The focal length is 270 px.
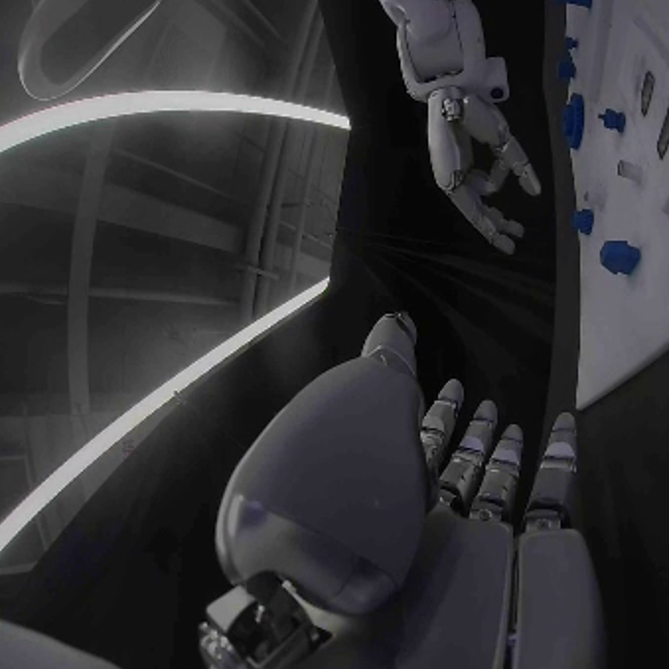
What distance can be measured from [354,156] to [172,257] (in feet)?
5.13

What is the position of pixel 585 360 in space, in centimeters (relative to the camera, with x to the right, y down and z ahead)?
(16.8, 1.4, 13.3)

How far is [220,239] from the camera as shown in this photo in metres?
2.14

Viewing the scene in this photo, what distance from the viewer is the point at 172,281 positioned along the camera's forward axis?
6.688 ft

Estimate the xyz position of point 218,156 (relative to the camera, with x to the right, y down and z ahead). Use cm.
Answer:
(-102.3, -120.0, 204.9)

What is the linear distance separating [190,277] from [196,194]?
1.822ft

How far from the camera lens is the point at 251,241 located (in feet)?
7.51

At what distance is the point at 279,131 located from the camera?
221.8 centimetres

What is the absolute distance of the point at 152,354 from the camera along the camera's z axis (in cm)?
205.5

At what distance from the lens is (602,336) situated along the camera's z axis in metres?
0.11

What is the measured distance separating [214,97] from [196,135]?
0.79 meters

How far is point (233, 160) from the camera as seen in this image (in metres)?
2.18

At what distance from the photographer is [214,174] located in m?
2.07

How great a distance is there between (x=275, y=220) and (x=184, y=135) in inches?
39.50

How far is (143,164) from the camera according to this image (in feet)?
5.18

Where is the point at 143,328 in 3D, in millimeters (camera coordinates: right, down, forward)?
(-1574, -40, 1946)
